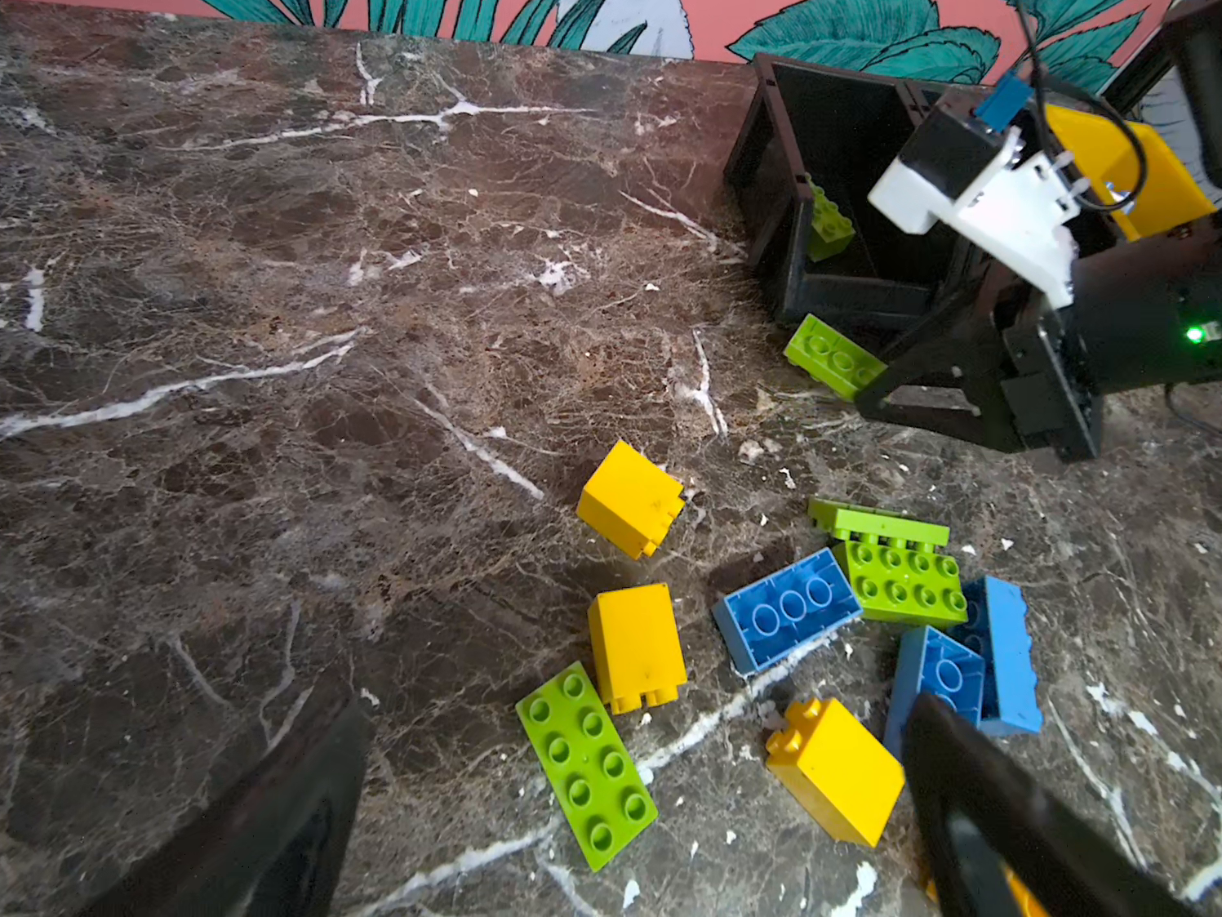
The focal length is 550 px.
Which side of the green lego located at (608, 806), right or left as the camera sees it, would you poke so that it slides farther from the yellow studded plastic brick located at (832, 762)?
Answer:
right
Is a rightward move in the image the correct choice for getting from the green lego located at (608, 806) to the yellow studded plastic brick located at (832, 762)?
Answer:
yes
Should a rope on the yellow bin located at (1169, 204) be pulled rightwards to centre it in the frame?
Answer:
no
